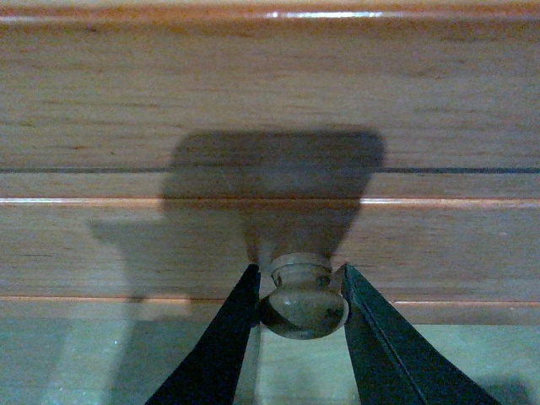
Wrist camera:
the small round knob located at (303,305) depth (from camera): 8.3 centimeters.
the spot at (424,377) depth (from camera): 6.1 centimeters.
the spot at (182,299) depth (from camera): 12.9 centimeters.
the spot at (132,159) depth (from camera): 6.3 centimeters.
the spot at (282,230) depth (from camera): 8.2 centimeters.
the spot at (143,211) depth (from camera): 7.6 centimeters.
